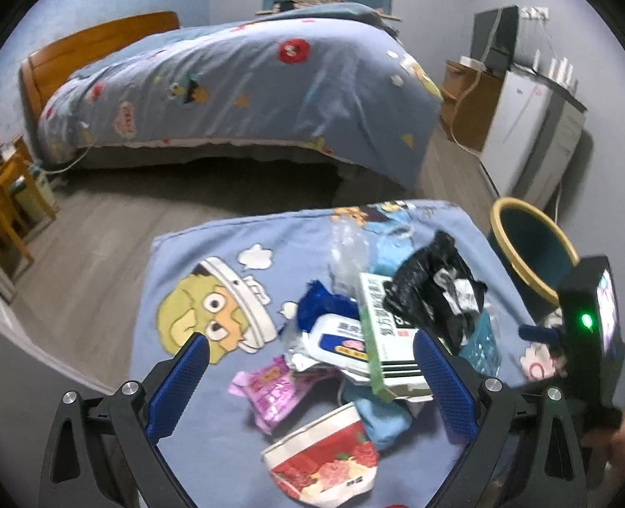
How much distance separates the camera from the table at pixel (213, 253)? Roughly is fine.
Answer:
Approximately 0.32 meters.
depth from camera for the point at (293, 87)
Roughly is fine.
Answer:
Approximately 0.50 meters.
nearer the camera? the point at (448, 139) or the point at (346, 250)
Answer:
The point at (346, 250).
What depth does the camera see the point at (450, 69) at? Roughly is fine.
Answer:
Approximately 1.15 meters.
